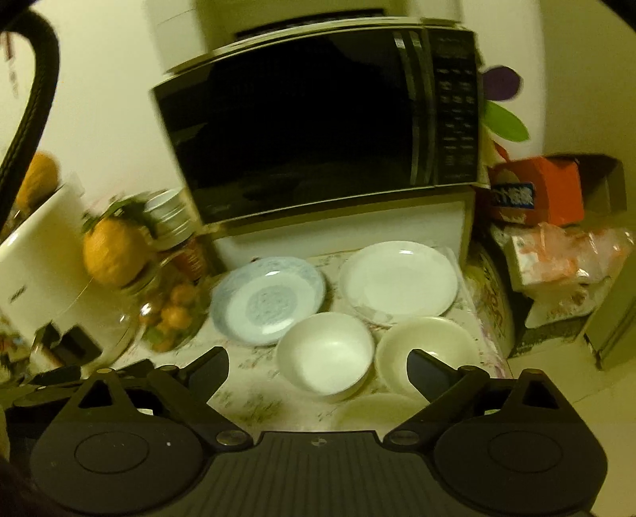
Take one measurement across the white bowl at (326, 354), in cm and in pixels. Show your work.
Physical span ≈ 11.5 cm
Edges: (299, 389), (356, 317)
Span in the image = sqrt((356 - 299)^2 + (389 - 317)^2) = 92 px
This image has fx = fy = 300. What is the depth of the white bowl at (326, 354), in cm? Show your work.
Depth = focal length * physical span / span in the image = 300 * 11.5 / 92 = 37.5 cm
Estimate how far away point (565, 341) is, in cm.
63.1
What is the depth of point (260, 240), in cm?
57.4
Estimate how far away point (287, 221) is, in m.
0.535
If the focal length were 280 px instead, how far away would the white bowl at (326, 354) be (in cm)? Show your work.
Depth = focal length * physical span / span in the image = 280 * 11.5 / 92 = 35.0 cm
